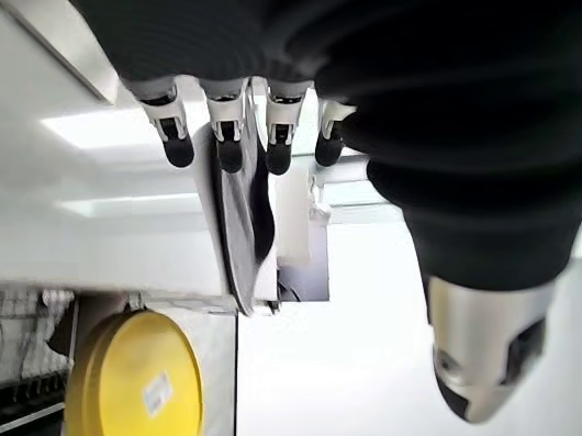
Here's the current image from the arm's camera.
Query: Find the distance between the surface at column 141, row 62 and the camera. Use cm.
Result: Approximately 8.0cm
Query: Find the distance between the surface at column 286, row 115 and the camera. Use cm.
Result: Approximately 13.8cm
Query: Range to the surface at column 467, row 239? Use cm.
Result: Approximately 6.7cm
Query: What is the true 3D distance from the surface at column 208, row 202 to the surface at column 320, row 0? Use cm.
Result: Approximately 22.9cm
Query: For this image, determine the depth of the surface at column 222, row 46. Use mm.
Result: Approximately 74mm
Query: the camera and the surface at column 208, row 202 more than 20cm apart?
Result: Yes
